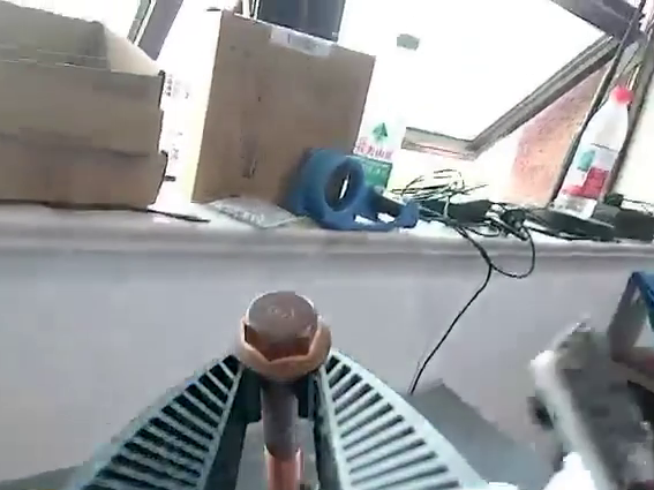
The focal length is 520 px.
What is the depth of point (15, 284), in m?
0.400
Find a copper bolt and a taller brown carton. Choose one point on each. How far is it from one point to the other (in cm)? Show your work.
Copper bolt: at (284, 339), depth: about 11.3 cm
Taller brown carton: at (278, 92), depth: about 53.4 cm
Gap across the image: about 19.6 cm
Depth gap = 53.4 - 11.3 = 42.1 cm
Total distance = sqrt(gap across the image^2 + depth gap^2) = sqrt(19.6^2 + 42.1^2) = 46.4 cm
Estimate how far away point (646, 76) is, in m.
1.343
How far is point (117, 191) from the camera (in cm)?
41.2
